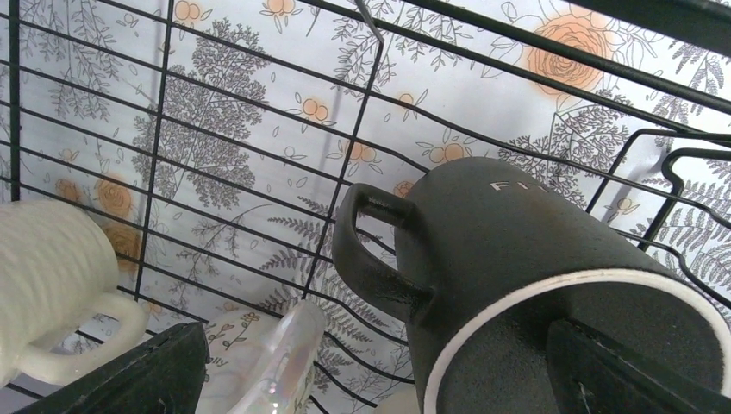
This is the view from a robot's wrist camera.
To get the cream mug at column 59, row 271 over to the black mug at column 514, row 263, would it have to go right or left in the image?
Right.

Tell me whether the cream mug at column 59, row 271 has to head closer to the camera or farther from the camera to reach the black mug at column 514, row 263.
Closer.

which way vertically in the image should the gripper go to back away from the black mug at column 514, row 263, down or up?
Down.

